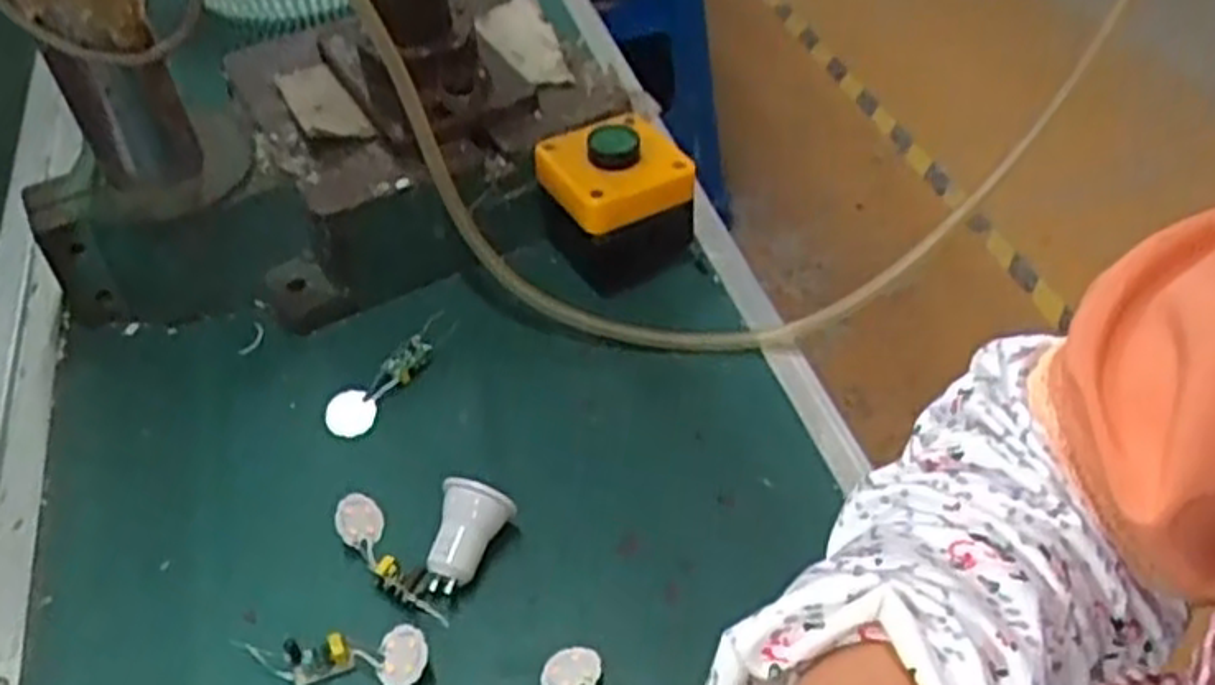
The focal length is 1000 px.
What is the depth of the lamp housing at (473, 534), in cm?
43.6
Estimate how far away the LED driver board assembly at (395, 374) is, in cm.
52.8
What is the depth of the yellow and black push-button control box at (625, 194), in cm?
55.9
